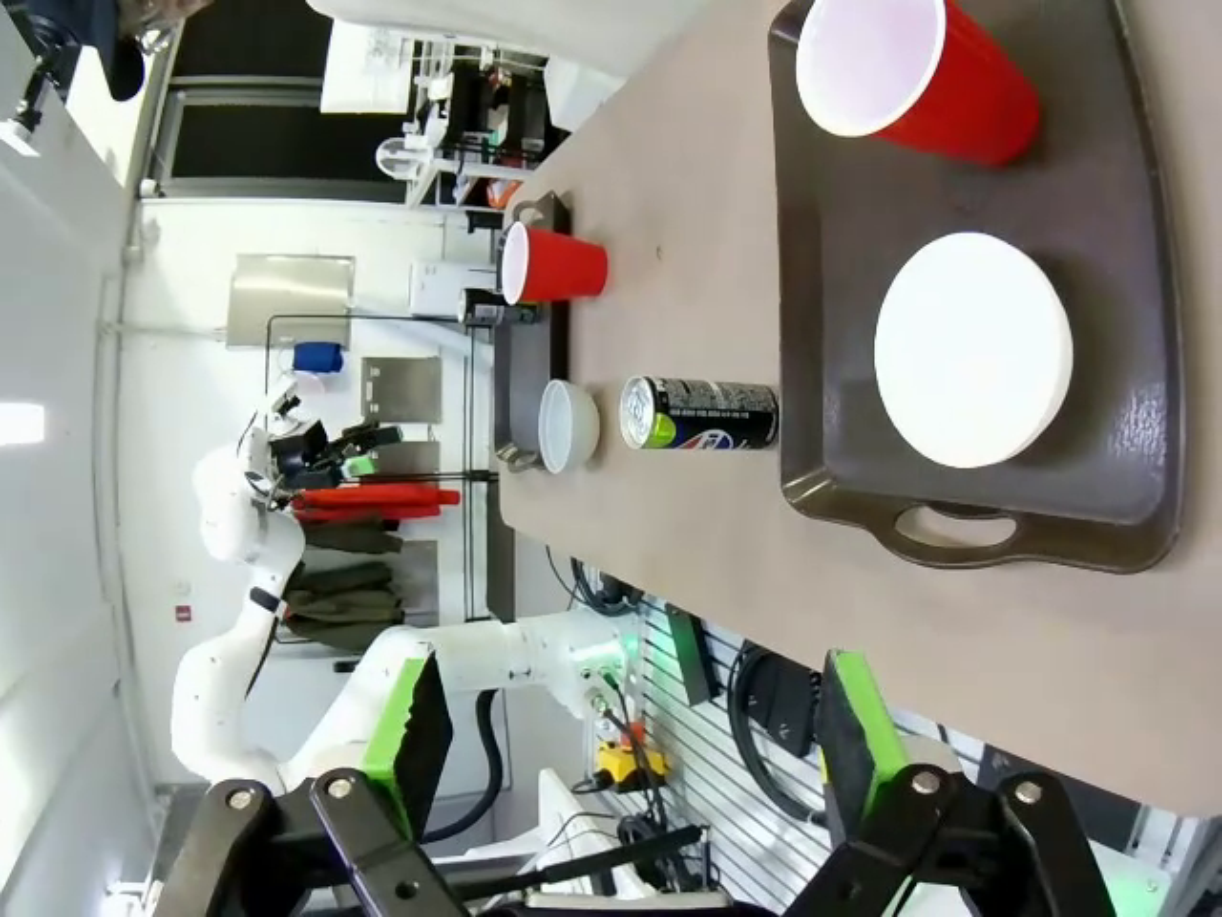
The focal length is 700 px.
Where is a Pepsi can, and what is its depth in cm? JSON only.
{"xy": [705, 413], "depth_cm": 49.4}
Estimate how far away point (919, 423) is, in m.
0.304
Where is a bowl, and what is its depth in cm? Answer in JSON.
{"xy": [974, 348], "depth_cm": 27.9}
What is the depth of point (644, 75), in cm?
69.9
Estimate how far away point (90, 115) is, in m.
2.606
